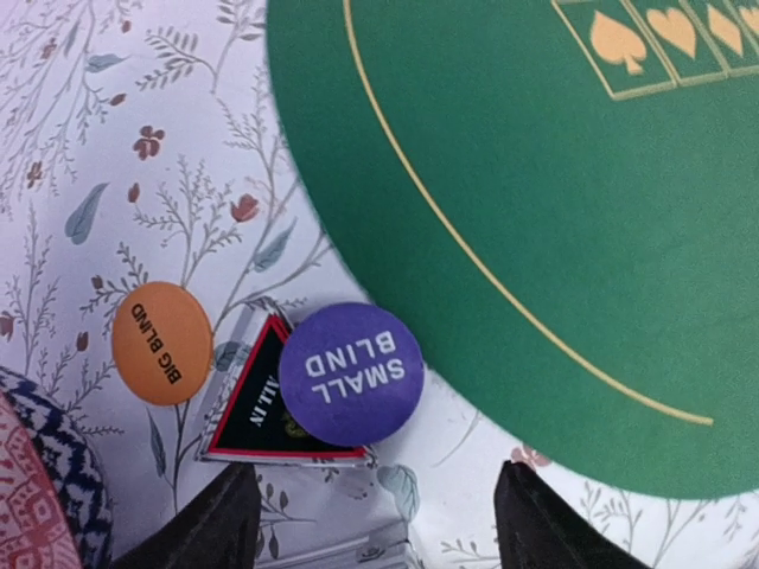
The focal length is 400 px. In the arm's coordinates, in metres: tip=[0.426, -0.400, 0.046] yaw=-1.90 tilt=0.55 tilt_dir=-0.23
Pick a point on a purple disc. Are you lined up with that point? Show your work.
Purple disc: pixel (351, 366)
Spot straight below the gripper: (384, 438)
Gap right in the image ~ -0.009 m
Gap up in the image ~ 0.027 m
Image right, in the arm's axes = (cos(yaw), sin(yaw)) = (cos(-1.90), sin(-1.90)) = (-0.323, -0.946)
Image up, in the arm's axes = (-sin(yaw), cos(yaw)) = (0.946, -0.323)
Move = gap right * image right + gap up * image up = -0.009 * (-0.323, -0.946) + 0.027 * (0.946, -0.323) = (0.028, 0.000) m
Target = tip + move = (0.426, -0.400) + (0.028, 0.000) = (0.454, -0.400) m
Length of the move = sqrt(0.028**2 + 0.000**2) = 0.028 m
Lined up (within 0.02 m)? 0.028 >= 0.02, so no
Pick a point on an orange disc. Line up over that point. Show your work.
Orange disc: pixel (161, 326)
Spot straight below the gripper: (384, 438)
Gap right in the image ~ -0.085 m
Gap up in the image ~ 0.039 m
Image right, in the arm's axes = (cos(yaw), sin(yaw)) = (cos(-1.90), sin(-1.90)) = (-0.323, -0.946)
Image up, in the arm's axes = (-sin(yaw), cos(yaw)) = (0.946, -0.323)
Move = gap right * image right + gap up * image up = -0.085 * (-0.323, -0.946) + 0.039 * (0.946, -0.323) = (0.064, 0.068) m
Target = tip + move = (0.426, -0.400) + (0.064, 0.068) = (0.490, -0.332) m
Length of the move = sqrt(0.064**2 + 0.068**2) = 0.093 m
Lined up already (within 0.02 m)? 0.093 >= 0.02, so no
